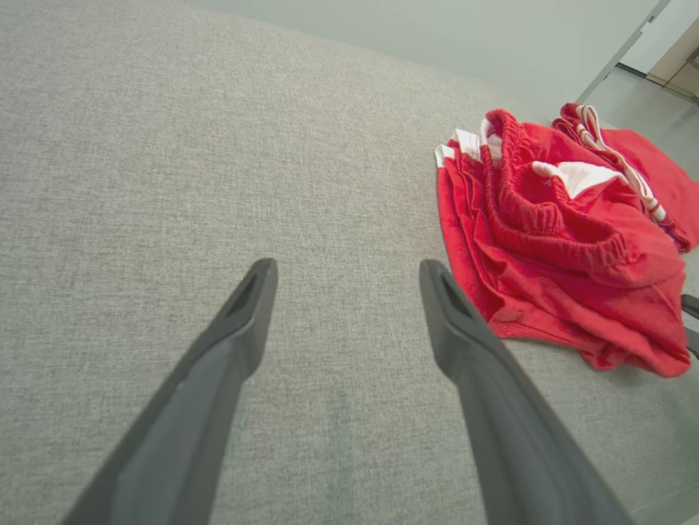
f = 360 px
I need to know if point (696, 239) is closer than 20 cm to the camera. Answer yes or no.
No
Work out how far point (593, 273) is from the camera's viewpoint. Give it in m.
0.18 m
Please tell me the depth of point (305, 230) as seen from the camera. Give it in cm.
19 cm
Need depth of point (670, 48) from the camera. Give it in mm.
2570 mm
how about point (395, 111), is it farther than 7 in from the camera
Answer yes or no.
Yes
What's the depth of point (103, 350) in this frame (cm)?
13 cm
